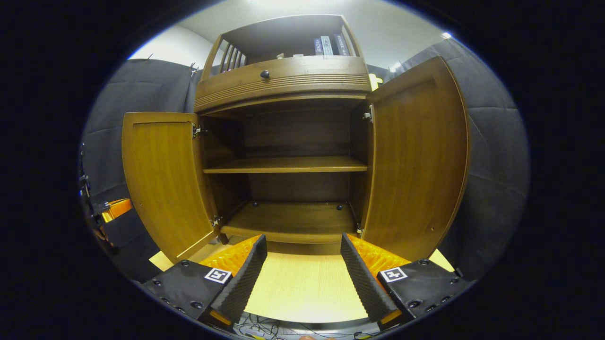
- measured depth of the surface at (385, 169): 274 millimetres
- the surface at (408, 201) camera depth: 189 millimetres
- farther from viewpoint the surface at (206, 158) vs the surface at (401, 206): the surface at (206, 158)
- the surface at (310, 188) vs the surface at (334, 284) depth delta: 381 millimetres
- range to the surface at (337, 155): 584 millimetres
